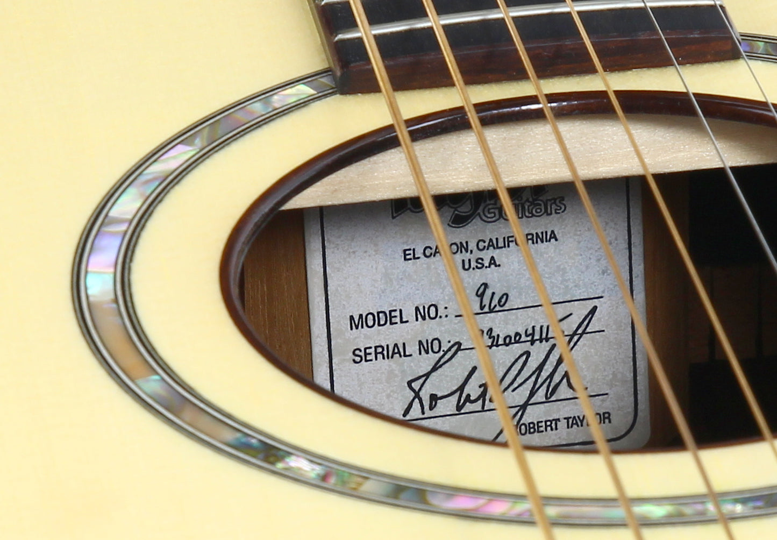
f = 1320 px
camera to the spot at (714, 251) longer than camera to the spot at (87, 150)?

yes

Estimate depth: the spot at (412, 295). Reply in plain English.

I'd estimate 0.236m.

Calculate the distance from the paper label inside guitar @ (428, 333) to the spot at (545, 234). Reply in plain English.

I'd say 0.028m.

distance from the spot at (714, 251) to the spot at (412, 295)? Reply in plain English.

About 0.066m.

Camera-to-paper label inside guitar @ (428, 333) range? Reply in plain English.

Roughly 0.237m.

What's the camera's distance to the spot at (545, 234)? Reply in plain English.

Its depth is about 0.241m.

